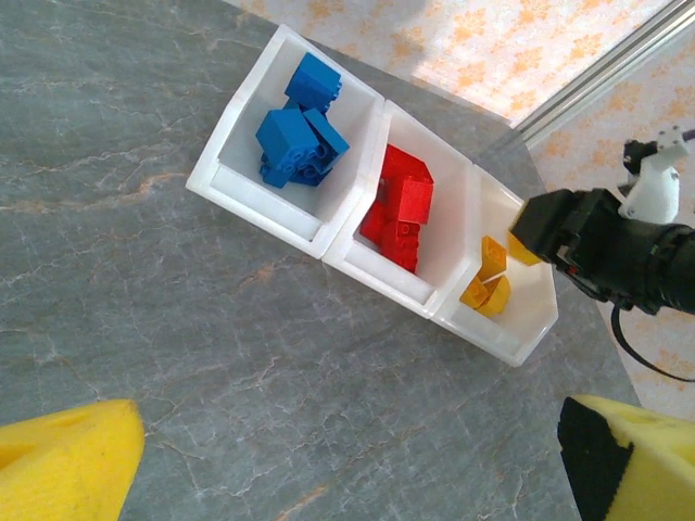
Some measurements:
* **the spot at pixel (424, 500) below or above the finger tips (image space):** Below
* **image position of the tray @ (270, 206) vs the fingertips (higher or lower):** Higher
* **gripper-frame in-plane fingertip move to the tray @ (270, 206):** Left 6 cm / down 4 cm
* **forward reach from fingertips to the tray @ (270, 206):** 25 cm
